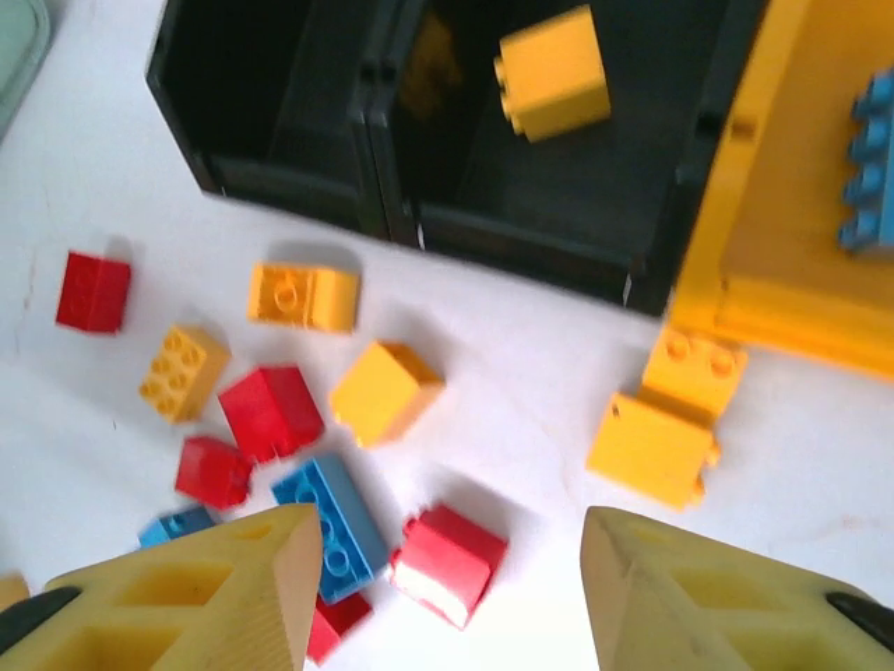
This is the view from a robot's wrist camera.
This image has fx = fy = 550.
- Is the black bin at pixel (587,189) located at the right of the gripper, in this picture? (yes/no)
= yes
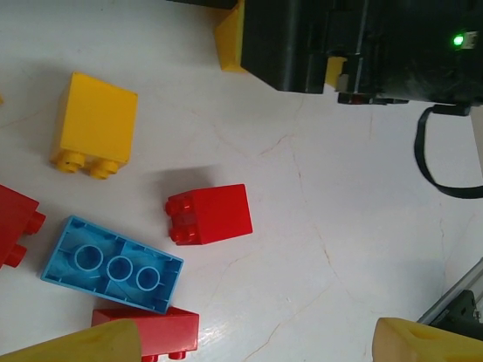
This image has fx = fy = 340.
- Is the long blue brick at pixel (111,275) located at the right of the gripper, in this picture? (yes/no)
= no
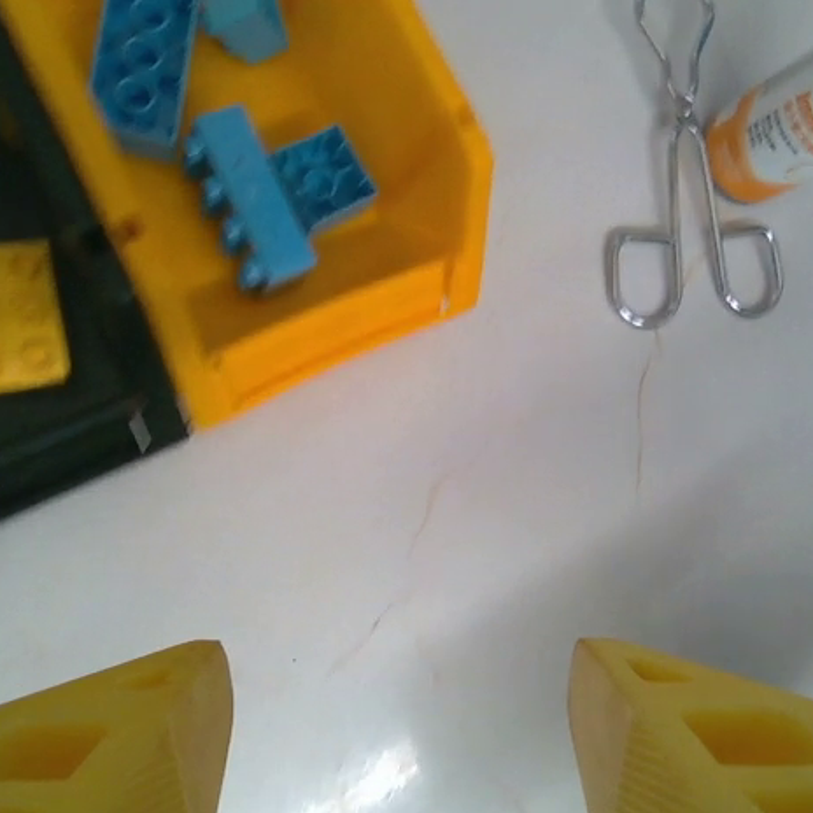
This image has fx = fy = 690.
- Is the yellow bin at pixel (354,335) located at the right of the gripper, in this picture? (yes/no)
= no
